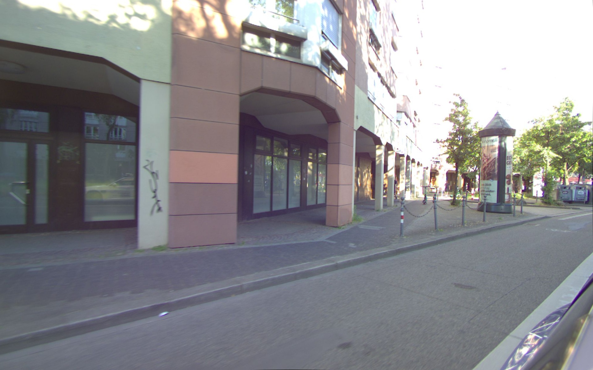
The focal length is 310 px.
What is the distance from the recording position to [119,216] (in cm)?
805

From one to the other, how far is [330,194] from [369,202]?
10115 mm

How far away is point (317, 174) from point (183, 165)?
9250 millimetres

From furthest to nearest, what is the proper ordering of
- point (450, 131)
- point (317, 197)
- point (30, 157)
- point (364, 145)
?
1. point (450, 131)
2. point (364, 145)
3. point (317, 197)
4. point (30, 157)

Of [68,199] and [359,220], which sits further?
[359,220]

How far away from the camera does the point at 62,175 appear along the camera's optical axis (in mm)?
7392

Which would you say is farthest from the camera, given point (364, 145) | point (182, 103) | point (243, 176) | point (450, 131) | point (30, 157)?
point (450, 131)

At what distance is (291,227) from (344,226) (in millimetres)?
1677

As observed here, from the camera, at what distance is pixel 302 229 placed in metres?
8.35

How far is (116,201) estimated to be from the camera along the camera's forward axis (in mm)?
7993

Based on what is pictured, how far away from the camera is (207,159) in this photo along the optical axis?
245 inches

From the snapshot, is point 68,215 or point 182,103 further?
point 68,215

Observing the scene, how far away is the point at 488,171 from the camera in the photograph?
16.5 metres

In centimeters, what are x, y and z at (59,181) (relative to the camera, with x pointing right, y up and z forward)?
(-560, 0, 738)

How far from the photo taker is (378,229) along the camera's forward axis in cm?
889

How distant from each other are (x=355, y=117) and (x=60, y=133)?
335 inches

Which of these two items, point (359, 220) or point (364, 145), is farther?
point (364, 145)

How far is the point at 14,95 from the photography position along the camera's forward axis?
6933mm

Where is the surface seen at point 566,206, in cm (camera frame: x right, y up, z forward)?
(2011, -177, 2250)

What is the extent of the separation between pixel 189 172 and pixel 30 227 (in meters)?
4.33

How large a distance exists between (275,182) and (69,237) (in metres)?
6.50

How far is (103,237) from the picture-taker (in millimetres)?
6825

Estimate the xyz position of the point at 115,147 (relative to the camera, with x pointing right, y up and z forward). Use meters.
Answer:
(-4.59, 0.84, 7.94)
